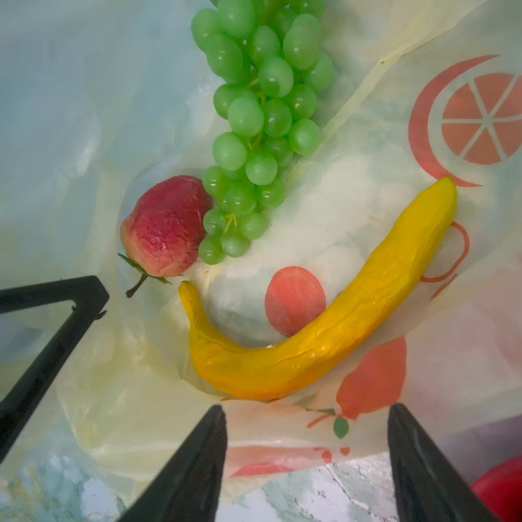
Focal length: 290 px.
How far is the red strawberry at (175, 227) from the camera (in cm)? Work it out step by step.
True span ≈ 5.1 cm
Edge pixels: (138, 201), (200, 245)
Apparent span = √((200 - 138)² + (245 - 201)²) = 76 px
Depth = focal length · true span / apparent span = 290 · 5.1 / 76 = 19.5 cm
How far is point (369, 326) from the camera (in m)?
0.14
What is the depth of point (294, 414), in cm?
13.2
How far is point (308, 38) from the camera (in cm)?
14.8
